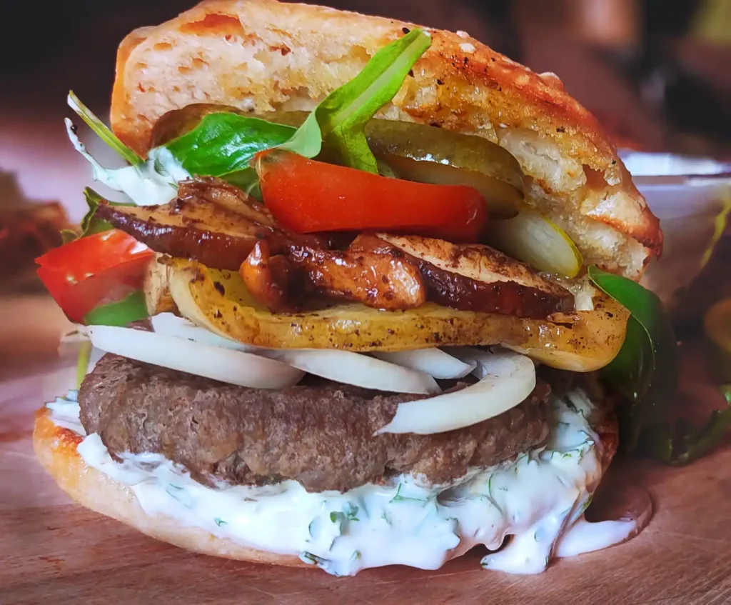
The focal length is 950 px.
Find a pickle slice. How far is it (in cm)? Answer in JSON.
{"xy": [450, 161], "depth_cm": 18.0}
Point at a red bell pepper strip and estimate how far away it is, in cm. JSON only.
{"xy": [363, 200], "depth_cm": 16.4}
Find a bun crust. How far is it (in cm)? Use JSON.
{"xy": [164, 526], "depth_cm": 16.6}
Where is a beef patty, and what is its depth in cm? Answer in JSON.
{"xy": [287, 428], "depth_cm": 15.6}
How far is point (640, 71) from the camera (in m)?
0.280
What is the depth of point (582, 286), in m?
0.188
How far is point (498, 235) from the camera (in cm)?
18.9
